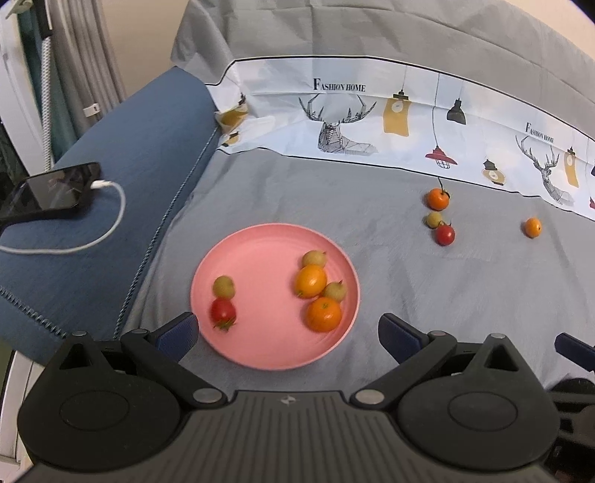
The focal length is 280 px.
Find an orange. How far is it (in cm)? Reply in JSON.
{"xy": [323, 315], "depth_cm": 29.1}
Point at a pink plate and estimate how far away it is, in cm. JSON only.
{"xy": [269, 336], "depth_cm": 30.2}
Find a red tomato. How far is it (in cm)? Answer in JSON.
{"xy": [445, 232], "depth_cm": 37.6}
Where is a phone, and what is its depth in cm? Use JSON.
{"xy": [56, 193], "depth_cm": 22.0}
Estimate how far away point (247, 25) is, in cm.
45.6
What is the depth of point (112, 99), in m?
0.710
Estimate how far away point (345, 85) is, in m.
0.531
